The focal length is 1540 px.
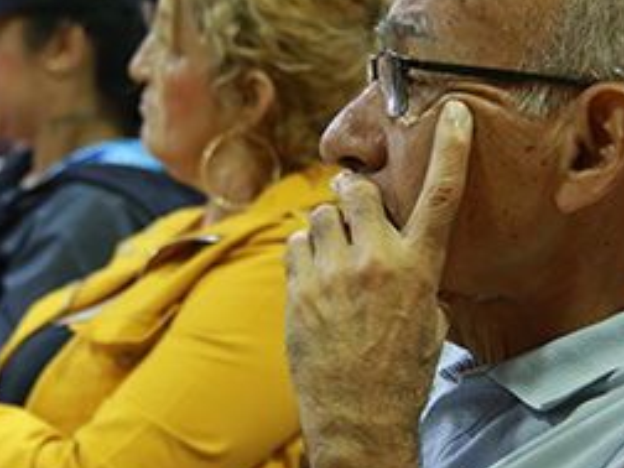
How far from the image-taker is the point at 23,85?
2.26 meters

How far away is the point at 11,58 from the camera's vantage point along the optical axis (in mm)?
2259

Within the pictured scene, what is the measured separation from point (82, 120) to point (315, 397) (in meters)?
1.36

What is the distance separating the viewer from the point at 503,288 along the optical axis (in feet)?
3.48

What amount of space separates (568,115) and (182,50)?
2.81 ft

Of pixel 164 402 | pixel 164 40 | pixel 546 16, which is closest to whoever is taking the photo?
pixel 546 16

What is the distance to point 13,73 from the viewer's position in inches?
89.1

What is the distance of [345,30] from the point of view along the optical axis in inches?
68.9

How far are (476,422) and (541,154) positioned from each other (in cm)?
20

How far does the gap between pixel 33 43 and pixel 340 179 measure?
1.27 m

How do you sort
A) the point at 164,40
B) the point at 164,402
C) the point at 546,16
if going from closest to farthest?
the point at 546,16 → the point at 164,402 → the point at 164,40

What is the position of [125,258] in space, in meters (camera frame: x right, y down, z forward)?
(-0.23, 0.03, 1.85)

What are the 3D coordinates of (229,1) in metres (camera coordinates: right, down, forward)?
(-0.09, -0.26, 1.74)

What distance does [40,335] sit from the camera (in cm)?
181

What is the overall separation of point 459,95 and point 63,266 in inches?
43.7

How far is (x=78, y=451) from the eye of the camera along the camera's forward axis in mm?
1544

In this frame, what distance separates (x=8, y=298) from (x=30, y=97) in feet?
1.17

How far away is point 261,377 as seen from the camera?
152cm

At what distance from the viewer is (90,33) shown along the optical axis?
2.27m

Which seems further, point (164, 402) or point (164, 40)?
point (164, 40)

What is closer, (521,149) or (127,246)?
(521,149)

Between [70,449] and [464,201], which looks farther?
[70,449]

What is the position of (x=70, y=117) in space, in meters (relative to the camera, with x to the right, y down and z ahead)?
(-0.36, -0.17, 2.28)
